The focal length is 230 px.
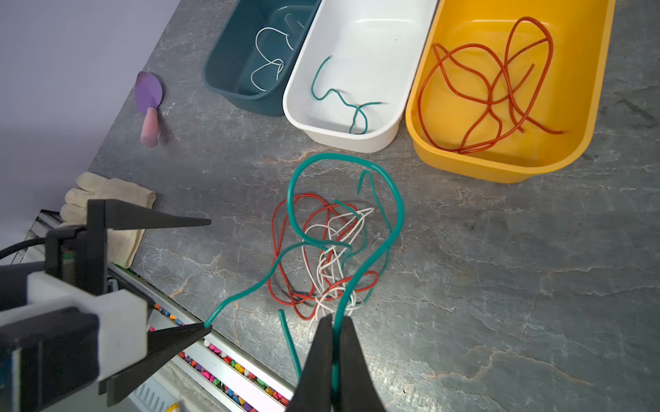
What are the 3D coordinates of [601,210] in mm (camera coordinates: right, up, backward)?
(279, -12, -241)

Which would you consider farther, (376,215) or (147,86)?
(147,86)

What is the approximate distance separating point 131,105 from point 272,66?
0.372m

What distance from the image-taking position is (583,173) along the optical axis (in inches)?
9.97

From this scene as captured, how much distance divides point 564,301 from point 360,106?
12.52 inches

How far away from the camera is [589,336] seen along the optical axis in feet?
0.721

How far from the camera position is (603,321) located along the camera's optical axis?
0.722 ft

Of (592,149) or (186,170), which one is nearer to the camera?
(592,149)

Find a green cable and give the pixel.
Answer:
[401, 212]

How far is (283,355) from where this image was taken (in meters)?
0.293

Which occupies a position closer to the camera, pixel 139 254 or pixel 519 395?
pixel 519 395

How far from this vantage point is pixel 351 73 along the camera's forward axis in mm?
373

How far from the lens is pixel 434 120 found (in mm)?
311

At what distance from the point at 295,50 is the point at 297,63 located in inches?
0.84

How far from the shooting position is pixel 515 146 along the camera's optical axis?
276 millimetres

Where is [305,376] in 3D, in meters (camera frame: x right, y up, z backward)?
(-0.008, -0.044, -0.061)

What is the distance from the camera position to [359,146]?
296mm

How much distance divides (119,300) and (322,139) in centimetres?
25.4
